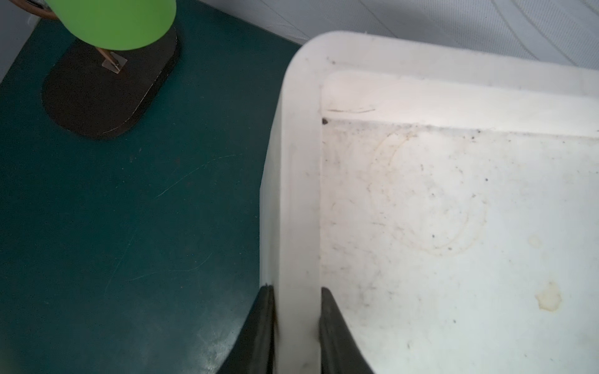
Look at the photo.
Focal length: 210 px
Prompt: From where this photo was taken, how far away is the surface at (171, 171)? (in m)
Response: About 0.318 m

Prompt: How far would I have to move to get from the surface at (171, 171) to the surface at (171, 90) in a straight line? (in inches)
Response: About 4.9 in

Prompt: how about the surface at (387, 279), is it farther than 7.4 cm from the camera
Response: Yes

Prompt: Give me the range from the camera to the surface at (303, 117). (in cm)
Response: About 8.2 cm

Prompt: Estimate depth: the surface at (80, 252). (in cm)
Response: About 28.1 cm

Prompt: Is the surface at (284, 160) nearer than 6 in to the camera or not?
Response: Yes

